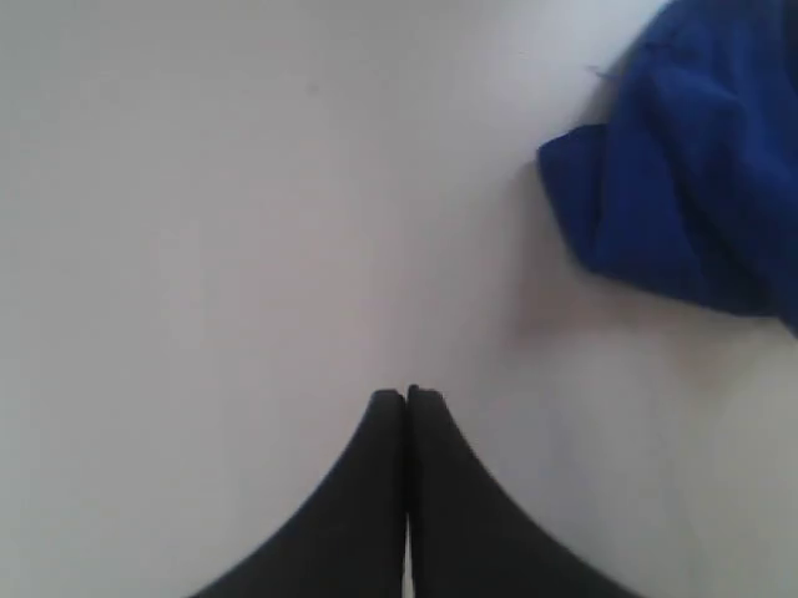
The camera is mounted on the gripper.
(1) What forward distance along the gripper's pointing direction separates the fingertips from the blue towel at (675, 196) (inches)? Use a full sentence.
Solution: The forward offset of the blue towel at (675, 196) from the gripper's fingertips along the tool axis is 7.9 in.
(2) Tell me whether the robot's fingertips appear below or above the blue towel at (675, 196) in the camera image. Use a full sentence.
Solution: In the camera image, the robot's fingertips are below the blue towel at (675, 196).
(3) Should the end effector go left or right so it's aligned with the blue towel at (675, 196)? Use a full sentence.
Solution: The blue towel at (675, 196) lies to the gripper's right.
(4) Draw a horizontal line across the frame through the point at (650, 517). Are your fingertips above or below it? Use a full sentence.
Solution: In the frame, the fingertips are above the point at (650, 517).
